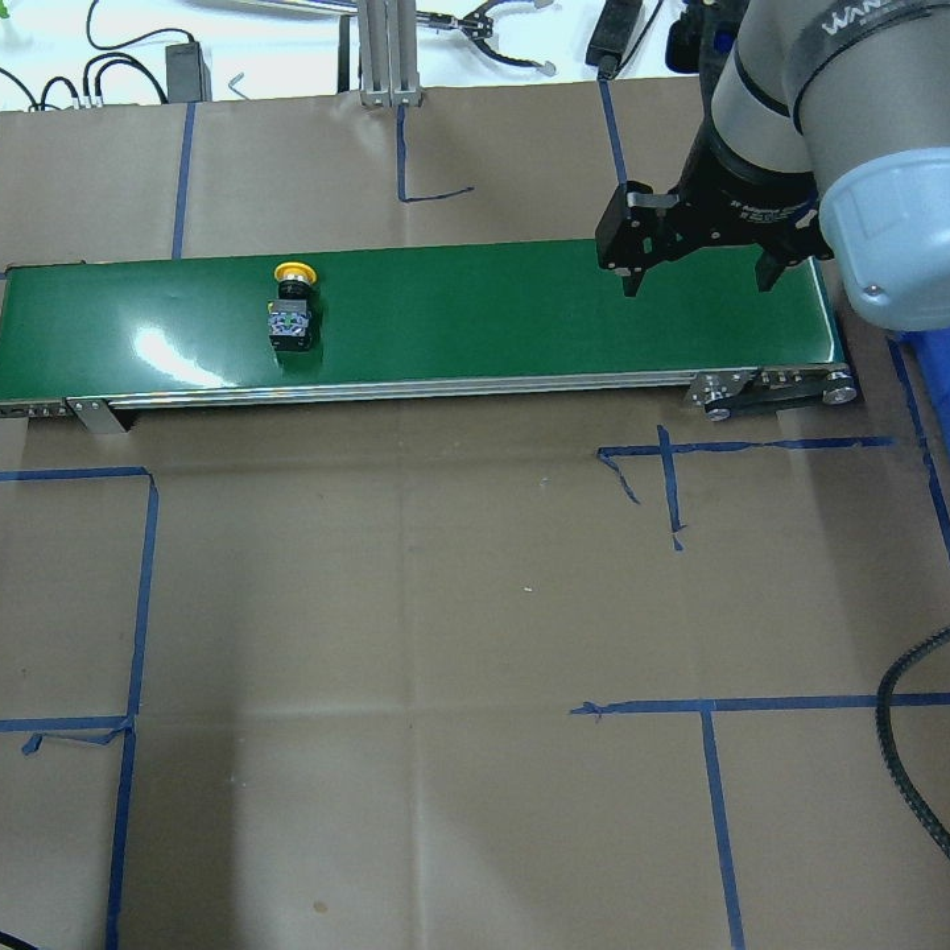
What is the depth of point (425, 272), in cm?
89.4
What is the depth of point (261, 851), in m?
0.75
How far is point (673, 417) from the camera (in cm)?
89.1
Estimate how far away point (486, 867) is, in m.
0.73
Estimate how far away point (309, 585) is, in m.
0.84
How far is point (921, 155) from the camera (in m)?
0.32
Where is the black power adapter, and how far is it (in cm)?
(189, 75), 120.9 cm
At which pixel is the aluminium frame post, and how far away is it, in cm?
(389, 79), 103.8 cm
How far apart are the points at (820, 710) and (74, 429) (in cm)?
72.9
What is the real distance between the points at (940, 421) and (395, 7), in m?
0.67
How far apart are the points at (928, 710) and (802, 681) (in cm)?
10.2
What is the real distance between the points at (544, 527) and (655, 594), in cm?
11.4
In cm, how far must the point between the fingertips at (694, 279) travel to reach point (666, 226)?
8.5
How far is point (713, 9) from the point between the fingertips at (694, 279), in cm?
18.3
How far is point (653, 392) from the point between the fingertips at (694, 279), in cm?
26.0
